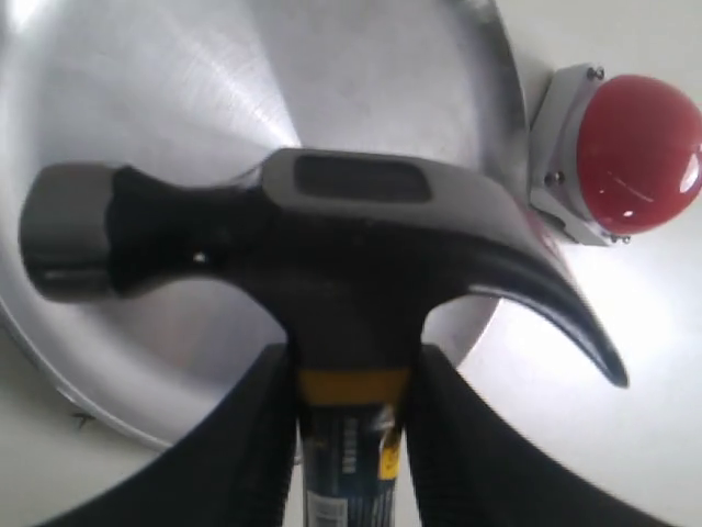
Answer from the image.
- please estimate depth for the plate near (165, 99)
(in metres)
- Close to 0.203 metres.
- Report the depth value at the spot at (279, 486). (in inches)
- Somewhere near 3.8 inches.
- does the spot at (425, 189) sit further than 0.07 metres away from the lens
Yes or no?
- yes
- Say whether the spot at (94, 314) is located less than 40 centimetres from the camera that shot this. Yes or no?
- yes
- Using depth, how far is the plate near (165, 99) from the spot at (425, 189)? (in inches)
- Just about 5.7 inches.
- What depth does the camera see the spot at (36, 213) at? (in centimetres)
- Close to 7.7 centimetres.
